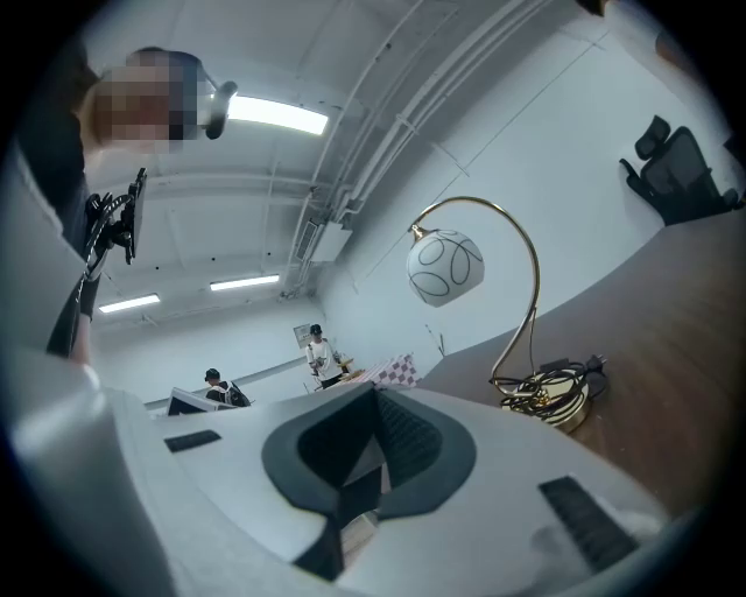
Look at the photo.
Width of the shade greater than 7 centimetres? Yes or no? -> yes
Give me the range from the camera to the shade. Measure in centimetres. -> 21.8 centimetres
